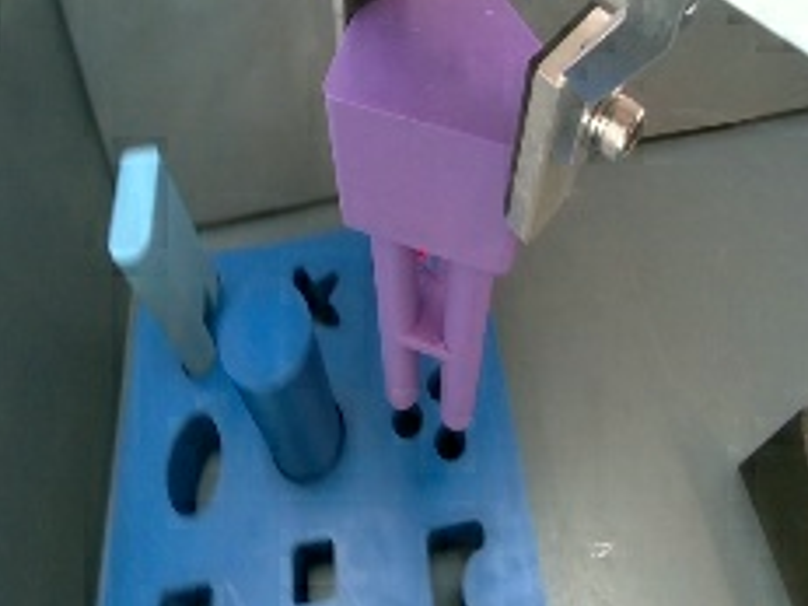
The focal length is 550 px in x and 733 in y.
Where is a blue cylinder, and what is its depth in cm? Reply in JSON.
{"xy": [267, 348], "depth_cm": 23.5}
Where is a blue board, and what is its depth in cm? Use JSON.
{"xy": [246, 558], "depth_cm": 29.2}
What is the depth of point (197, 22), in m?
0.419
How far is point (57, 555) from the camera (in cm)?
31.9
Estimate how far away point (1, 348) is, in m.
0.306
